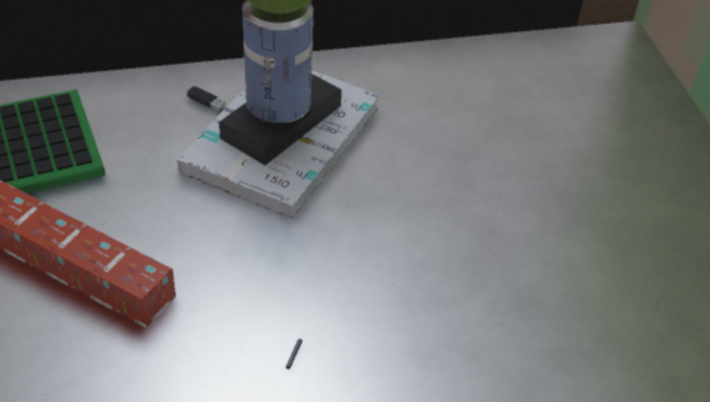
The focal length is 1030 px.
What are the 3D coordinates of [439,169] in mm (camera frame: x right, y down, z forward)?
(87, -33, 1067)

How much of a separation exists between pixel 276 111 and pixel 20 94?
0.985 ft

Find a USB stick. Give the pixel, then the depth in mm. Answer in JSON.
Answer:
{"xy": [205, 98], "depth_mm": 1114}

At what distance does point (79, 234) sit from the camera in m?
0.926

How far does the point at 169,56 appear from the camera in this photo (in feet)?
4.537

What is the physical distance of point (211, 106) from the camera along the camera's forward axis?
1114 millimetres

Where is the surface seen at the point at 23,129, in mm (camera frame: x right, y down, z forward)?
(-339, -73, 1058)

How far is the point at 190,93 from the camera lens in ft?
3.674

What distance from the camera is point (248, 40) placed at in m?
0.979

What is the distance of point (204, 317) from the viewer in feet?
3.006

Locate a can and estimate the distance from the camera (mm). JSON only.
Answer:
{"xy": [278, 63], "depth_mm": 980}

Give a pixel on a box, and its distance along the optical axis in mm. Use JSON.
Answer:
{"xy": [73, 252], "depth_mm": 910}

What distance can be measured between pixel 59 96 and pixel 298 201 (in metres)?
0.291

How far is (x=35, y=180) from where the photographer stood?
1.007 metres

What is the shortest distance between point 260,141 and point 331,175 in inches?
3.30

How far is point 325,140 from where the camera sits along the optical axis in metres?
1.061
